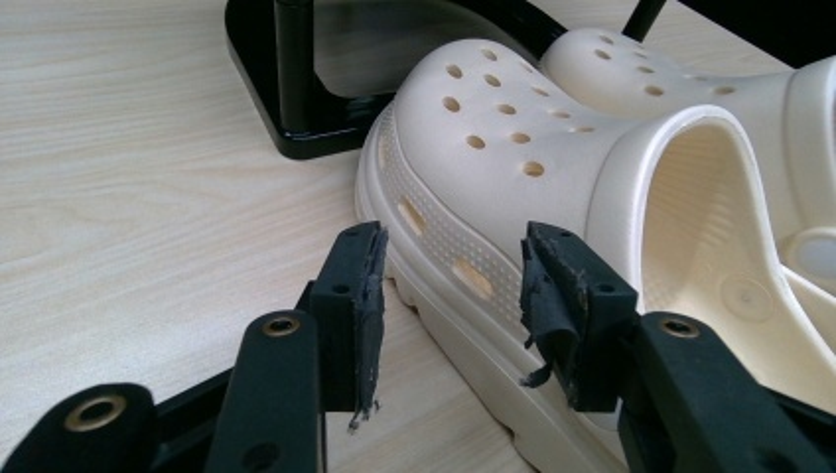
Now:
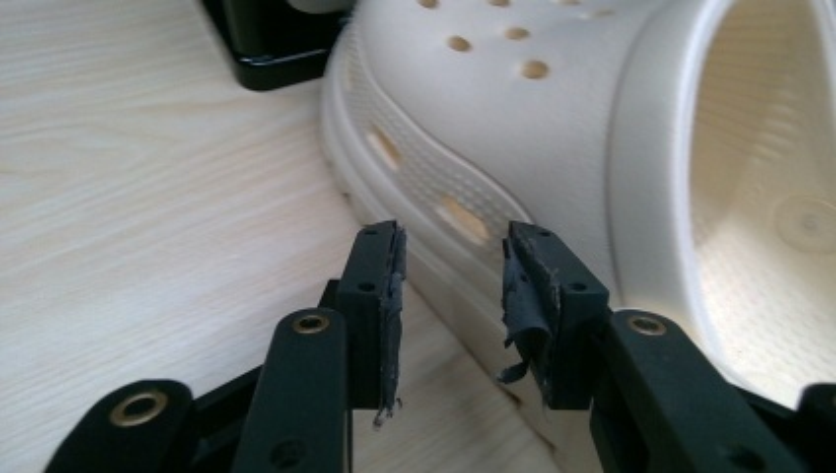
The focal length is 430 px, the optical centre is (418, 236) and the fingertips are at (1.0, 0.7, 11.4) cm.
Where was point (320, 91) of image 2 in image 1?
[355, 165]
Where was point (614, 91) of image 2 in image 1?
[591, 192]
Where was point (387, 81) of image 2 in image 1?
[417, 165]
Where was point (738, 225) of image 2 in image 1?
[693, 295]
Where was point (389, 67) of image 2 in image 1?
[417, 156]
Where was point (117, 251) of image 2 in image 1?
[177, 290]
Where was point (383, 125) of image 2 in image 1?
[412, 199]
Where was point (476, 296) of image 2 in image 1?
[484, 344]
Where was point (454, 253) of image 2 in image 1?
[465, 305]
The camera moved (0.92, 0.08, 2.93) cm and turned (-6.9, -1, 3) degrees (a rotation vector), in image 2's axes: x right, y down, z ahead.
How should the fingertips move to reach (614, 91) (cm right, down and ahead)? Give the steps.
Match in image 1: (591, 192)
Lens distortion: small
Corrected for the turn = (591, 192) rotated by (6.9, 1, -3) degrees = (600, 129)
Parallax in y = 129 − 91 = 38 px
Pixels from centre = 129 − 236 = -107 px
Depth = (focal length × move down − pixels from centre × move ahead) / parallax = (430 × 0.08 − (-107) × 2.93) / 38 = (34.4 − (-313.51)) / 38 = 347.91 / 38 = 9.2 cm
Right of the camera = (x − centre x) × depth / focal length = (614 − 418) × 9.2 / 430 = 4.2 cm
Down from the camera = (y − centre y) × depth / focal length = (91 − 236) × 9.2 / 430 = -3.1 cm
Offset = (right, down, depth) − fingertips = (4.2, -3.1, 9.2) − (1.0, 0.7, 11.4) = (3.2, -3.8, -2.2) cm
Would closing now pinch that exact spot? no
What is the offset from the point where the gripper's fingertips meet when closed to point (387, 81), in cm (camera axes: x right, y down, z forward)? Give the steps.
Match in image 1: (417, 165)
Lens distortion: small
Corrected for the turn = (417, 165) rotated by (6.9, 1, -3) degrees = (419, 110)
Parallax in x = 419 − 387 = 32 px
Pixels from centre = 419 − 418 = 1 px
Depth = (focal length × move right − pixels from centre × move ahead) / parallax = (430 × 0.92 − 1 × 2.93) / 32 = (395.6 − 2.93) / 32 = 392.67 / 32 = 12.3 cm
Right of the camera = (x − centre x) × depth / focal length = (387 − 418) × 12.3 / 430 = -0.9 cm
Down from the camera = (y − centre y) × depth / focal length = (81 − 236) × 12.3 / 430 = -4.4 cm
Offset = (right, down, depth) − fingertips = (-0.9, -4.4, 12.3) − (1.0, 0.7, 11.4) = (-1.9, -5.1, 0.9) cm
Would closing now pinch that exact spot? no
